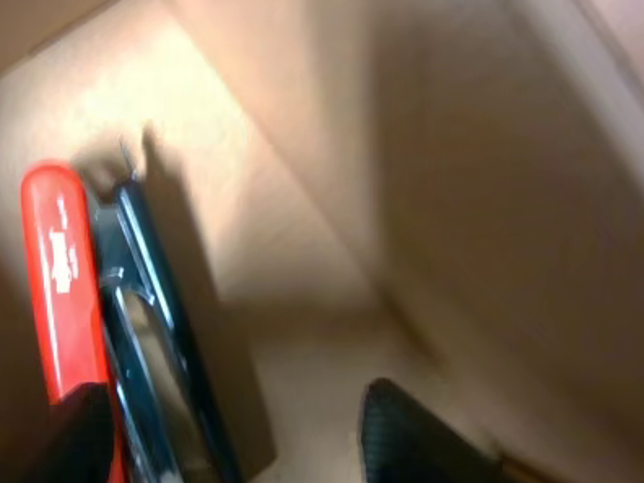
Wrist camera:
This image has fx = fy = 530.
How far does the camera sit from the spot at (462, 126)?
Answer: Around 9 centimetres.
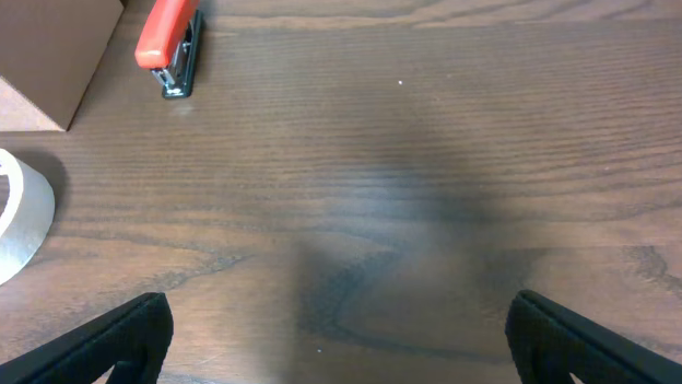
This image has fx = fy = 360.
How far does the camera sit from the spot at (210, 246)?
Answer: Around 20 centimetres.
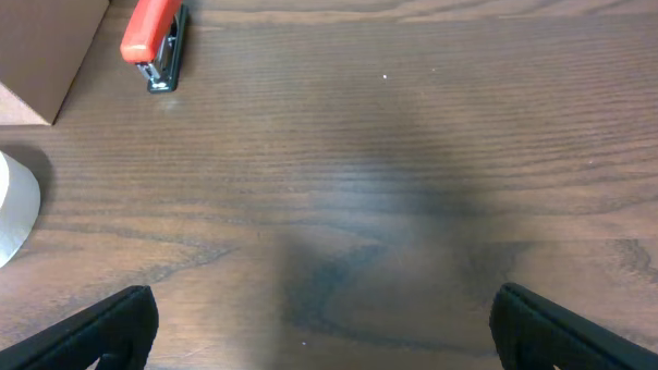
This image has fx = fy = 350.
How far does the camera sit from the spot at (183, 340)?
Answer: Around 17 centimetres.
